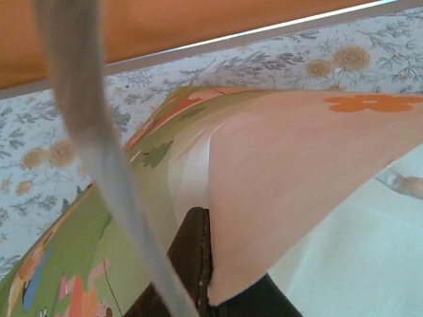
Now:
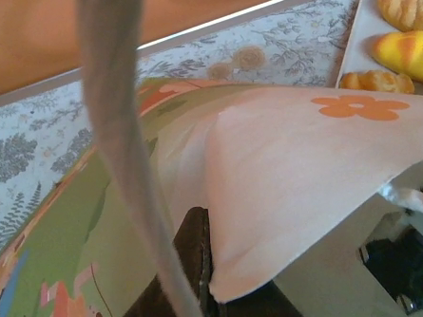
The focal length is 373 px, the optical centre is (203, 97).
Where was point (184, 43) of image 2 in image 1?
[283, 35]
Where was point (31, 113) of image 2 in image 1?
[126, 87]
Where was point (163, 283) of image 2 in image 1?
on the gripper
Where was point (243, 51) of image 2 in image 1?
[346, 51]
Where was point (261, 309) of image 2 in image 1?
on the gripper
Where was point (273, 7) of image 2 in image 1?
[382, 7]
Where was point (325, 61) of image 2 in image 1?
out of view
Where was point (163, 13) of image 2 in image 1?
[264, 3]
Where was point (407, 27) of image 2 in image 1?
out of view
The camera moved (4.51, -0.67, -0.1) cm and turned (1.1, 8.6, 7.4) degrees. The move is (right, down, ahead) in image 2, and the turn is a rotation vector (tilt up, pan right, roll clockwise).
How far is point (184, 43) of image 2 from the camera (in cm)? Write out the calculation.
Match in image 1: (283, 35)
Lens distortion: small
Corrected for the turn = (283, 35) rotated by (-1.1, -8.6, -7.4) degrees = (218, 37)
Parallax in x = 218 - 184 = 34 px
Pixels from centre = 218 - 203 = 15 px
Depth = (focal length * move right - pixels from centre * move ahead) / parallax = (373 * 4.51 - 15 * (-0.1)) / 34 = (1682.23 - (-1.5)) / 34 = 1683.73 / 34 = 49.5 cm
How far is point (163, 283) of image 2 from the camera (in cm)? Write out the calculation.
Match in image 1: it moves with the camera, so can't triangulate
Depth ~ 5.9 cm
